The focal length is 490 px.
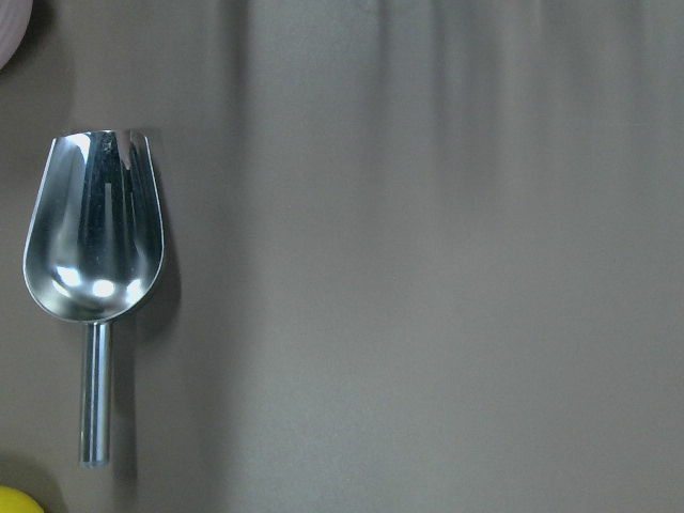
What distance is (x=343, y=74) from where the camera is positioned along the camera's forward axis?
0.39 metres

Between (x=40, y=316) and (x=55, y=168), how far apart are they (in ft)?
0.38

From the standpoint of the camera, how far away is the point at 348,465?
15.14 inches

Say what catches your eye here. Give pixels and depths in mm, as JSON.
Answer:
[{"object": "scoop", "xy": [94, 230], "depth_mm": 355}]

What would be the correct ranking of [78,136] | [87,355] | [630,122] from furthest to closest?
[630,122] → [78,136] → [87,355]

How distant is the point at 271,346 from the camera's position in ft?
1.26

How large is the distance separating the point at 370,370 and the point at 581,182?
22.3 centimetres

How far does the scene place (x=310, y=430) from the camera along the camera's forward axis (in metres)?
0.38

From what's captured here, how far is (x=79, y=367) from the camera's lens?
15.02 inches

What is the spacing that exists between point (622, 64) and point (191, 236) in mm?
366

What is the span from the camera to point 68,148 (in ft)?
1.19

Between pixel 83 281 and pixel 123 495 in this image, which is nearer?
pixel 83 281

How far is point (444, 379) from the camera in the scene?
38.7cm

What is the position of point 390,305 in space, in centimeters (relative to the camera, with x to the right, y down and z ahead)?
(3.7, 3.9, 38.6)

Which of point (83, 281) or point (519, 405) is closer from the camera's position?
point (83, 281)

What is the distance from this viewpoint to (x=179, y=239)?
15.12 inches

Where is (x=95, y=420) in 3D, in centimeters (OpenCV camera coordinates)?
(-16.4, 11.0, 32.7)
